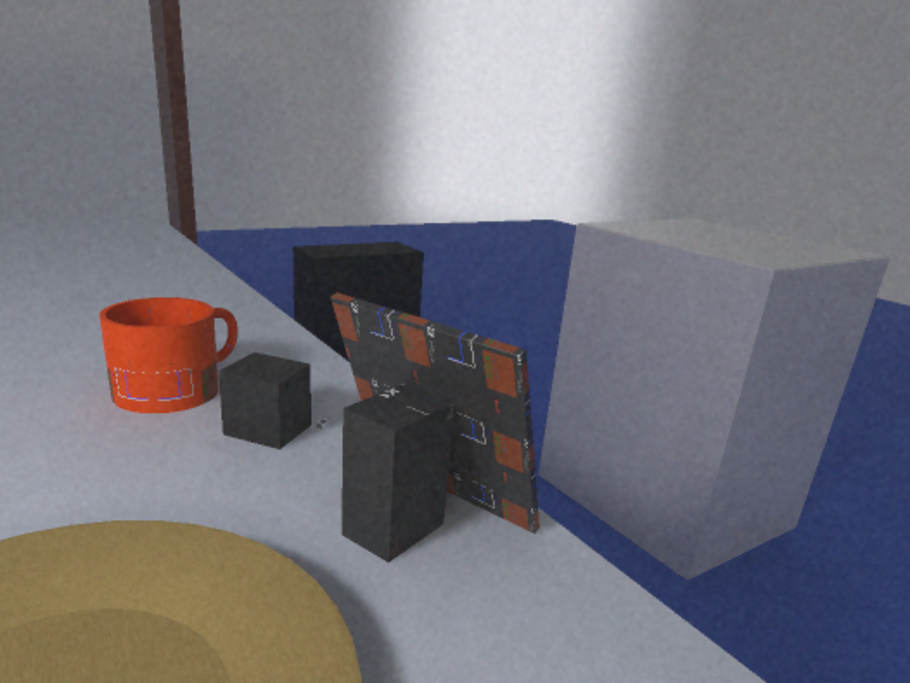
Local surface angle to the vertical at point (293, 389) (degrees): 0 deg
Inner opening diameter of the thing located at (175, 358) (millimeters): 85mm
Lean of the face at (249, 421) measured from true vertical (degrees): 0 deg
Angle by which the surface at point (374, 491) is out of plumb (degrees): 0 deg
